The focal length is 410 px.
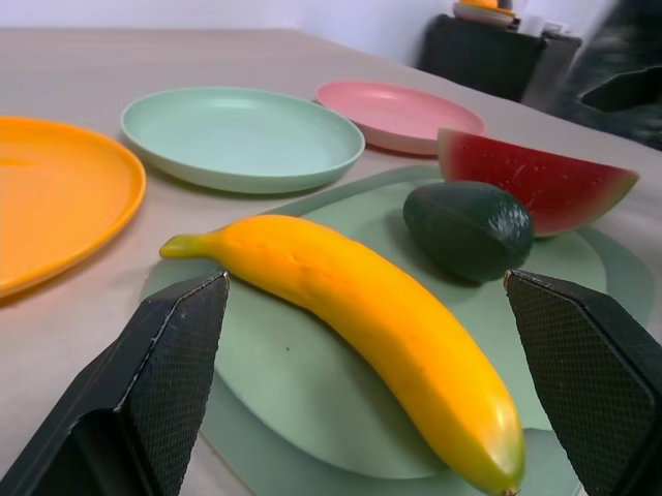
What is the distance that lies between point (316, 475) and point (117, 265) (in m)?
0.143

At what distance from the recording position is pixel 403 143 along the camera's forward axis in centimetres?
37.8

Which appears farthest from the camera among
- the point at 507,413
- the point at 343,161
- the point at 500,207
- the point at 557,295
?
the point at 343,161

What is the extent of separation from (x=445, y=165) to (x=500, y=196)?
0.085 m

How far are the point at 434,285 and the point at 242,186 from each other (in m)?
0.136

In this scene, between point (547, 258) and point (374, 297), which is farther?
point (547, 258)

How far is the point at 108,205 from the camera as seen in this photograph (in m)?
0.236

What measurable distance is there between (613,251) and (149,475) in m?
0.345

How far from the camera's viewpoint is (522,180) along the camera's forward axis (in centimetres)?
26.3

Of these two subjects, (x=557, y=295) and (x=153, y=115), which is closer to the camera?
(x=557, y=295)

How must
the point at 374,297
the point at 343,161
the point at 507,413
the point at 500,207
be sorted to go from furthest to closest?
the point at 343,161 → the point at 500,207 → the point at 374,297 → the point at 507,413

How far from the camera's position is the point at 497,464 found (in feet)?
0.399

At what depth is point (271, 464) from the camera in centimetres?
13.5

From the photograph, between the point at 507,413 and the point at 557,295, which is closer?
the point at 557,295

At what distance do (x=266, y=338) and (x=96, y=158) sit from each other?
0.596 ft

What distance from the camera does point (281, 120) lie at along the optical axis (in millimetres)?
404

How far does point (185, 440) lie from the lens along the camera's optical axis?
74 mm

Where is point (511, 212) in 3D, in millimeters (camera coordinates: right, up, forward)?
(95, 20, 214)

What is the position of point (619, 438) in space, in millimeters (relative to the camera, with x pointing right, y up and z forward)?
(45, -29, 63)

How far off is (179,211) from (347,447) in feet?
0.577

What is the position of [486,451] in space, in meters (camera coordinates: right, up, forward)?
(0.048, -0.062, 0.123)

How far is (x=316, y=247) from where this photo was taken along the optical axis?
18.5cm

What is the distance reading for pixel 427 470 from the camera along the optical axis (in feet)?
0.469
